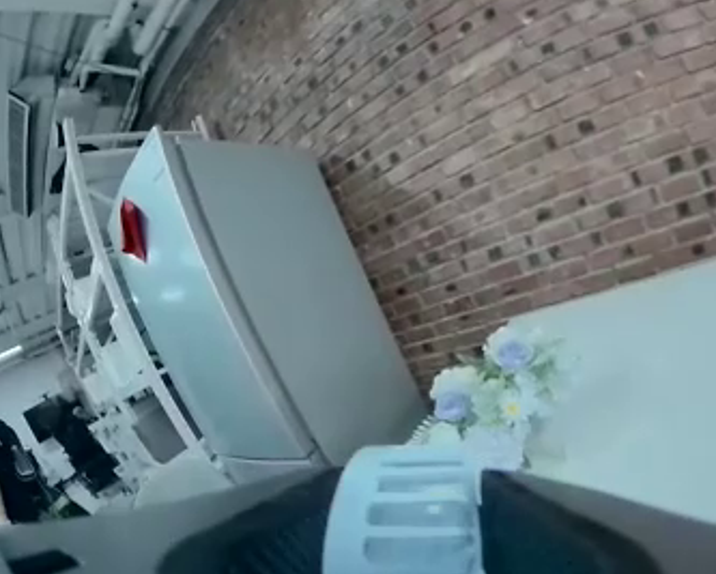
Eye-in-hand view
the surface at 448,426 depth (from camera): 32 centimetres
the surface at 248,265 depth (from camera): 79 centimetres
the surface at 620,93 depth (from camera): 61 centimetres
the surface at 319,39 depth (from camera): 108 centimetres
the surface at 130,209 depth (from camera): 82 centimetres
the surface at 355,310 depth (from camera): 105 centimetres
